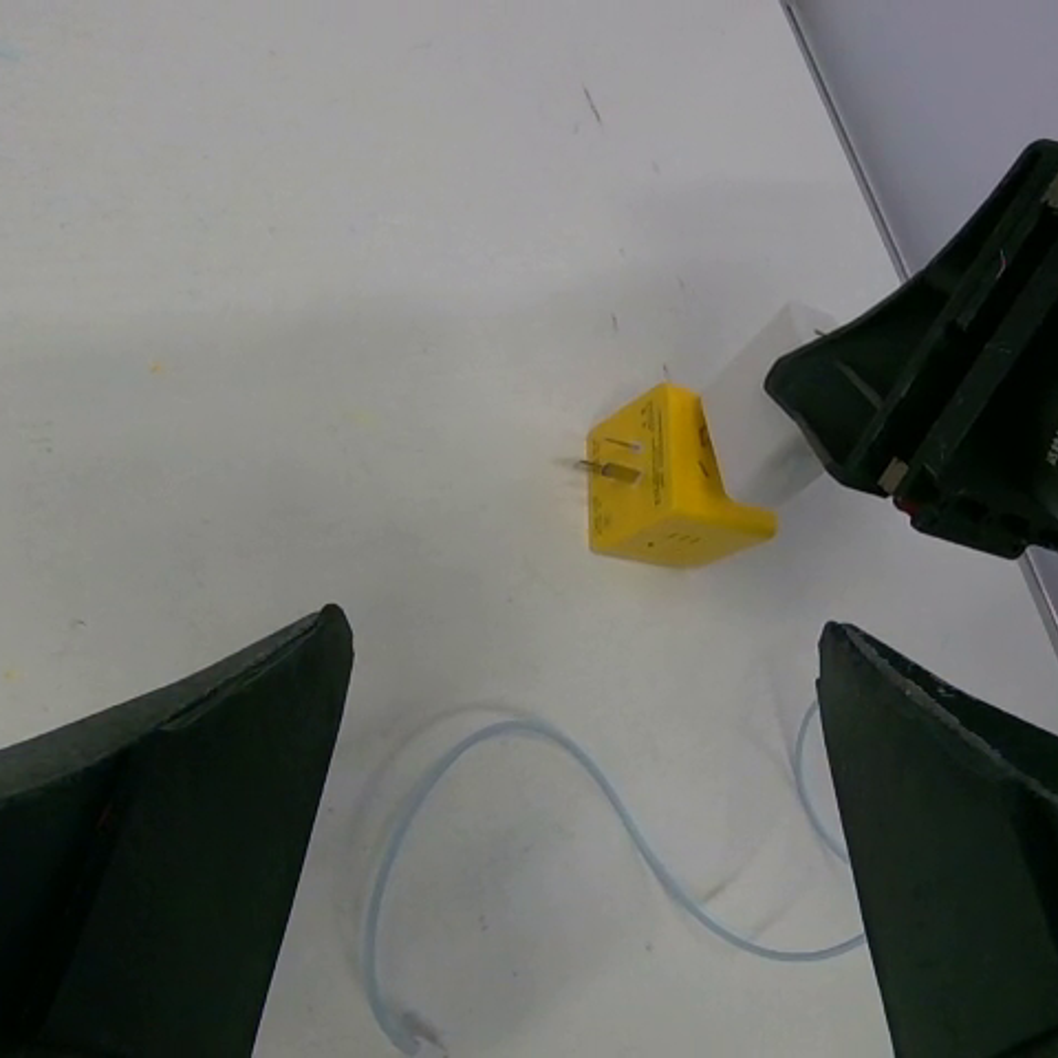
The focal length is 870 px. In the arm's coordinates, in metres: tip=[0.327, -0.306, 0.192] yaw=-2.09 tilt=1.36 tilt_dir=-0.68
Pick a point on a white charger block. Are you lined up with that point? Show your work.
White charger block: pixel (768, 461)
Where the gripper would land if lowered straight down: (274, 767)
Gap right in the image ≈ 0.134 m
Gap up in the image ≈ 0.116 m
Image right, in the arm's axes = (cos(yaw), sin(yaw)) = (cos(-2.09), sin(-2.09)) = (-0.496, -0.868)
Image up, in the arm's axes = (-sin(yaw), cos(yaw)) = (0.868, -0.496)
Move = gap right * image right + gap up * image up = 0.134 * (-0.496, -0.868) + 0.116 * (0.868, -0.496) = (0.034, -0.174) m
Target = tip + move = (0.327, -0.306) + (0.034, -0.174) = (0.361, -0.480) m
Length of the move = sqrt(0.034^2 + (-0.174)^2) = 0.177 m
Lined up (within 0.02 m)? 0.177 >= 0.02, so no
